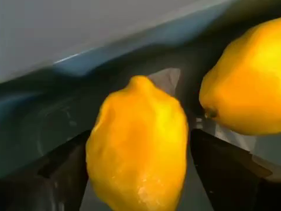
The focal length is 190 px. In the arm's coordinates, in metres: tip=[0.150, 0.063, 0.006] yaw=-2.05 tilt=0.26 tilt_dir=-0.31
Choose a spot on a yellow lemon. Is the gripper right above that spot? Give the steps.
Yellow lemon: at (136, 146)
Where the gripper would land: (145, 137)
Offset right in the picture ≈ -0.006 m
Offset up in the picture ≈ 0.005 m, ignoring height (the point only appears below the landing spot because of the viewpoint)
Picture right, in the arm's axes = (cos(yaw), sin(yaw)) = (cos(-2.05), sin(-2.05)) = (-0.461, -0.887)
Picture up, in the arm's axes = (-sin(yaw), cos(yaw)) = (0.887, -0.461)
Move = offset right × picture right + offset up × picture up = -0.006 × (-0.461, -0.887) + 0.005 × (0.887, -0.461) = (0.007, 0.003) m
Goal = tip + move = (0.150, 0.063) + (0.007, 0.003) = (0.157, 0.066) m
Length of the move = √(0.007² + 0.003²) = 0.008 m
Lined up (within 0.02 m)? 0.008 < 0.02, so yes
